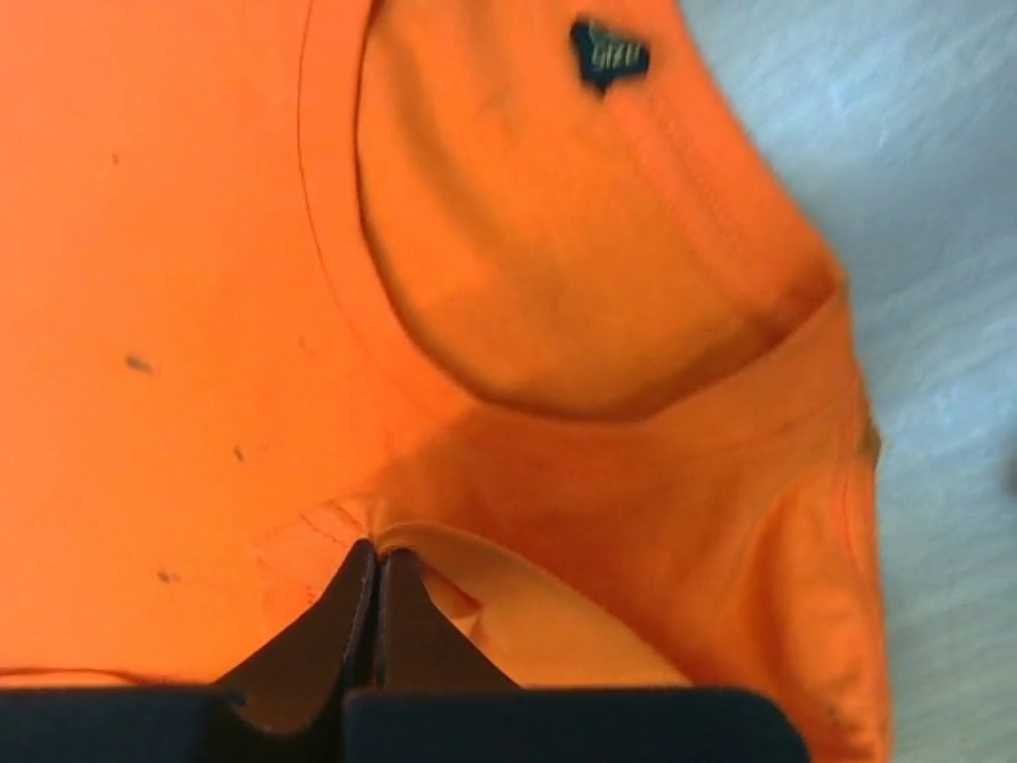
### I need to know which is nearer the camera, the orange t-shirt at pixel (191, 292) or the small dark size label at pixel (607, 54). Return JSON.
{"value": "small dark size label"}

